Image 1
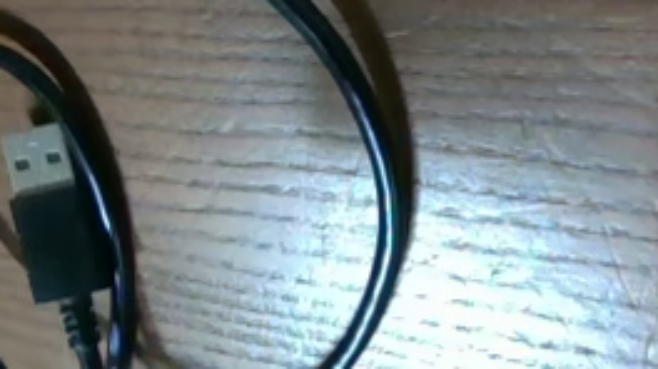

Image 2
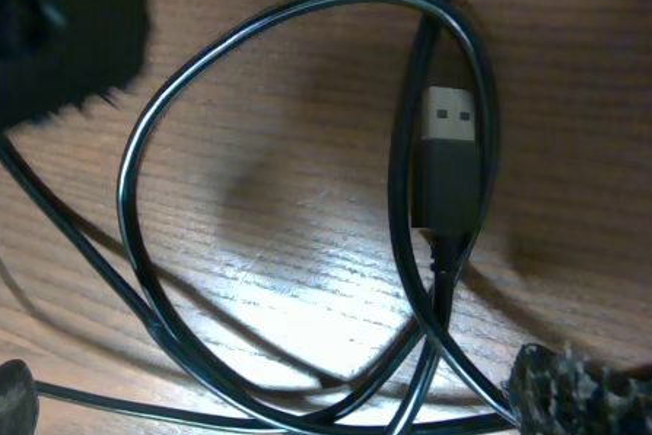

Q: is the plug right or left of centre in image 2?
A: Right
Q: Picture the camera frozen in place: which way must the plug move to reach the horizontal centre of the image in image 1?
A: Right
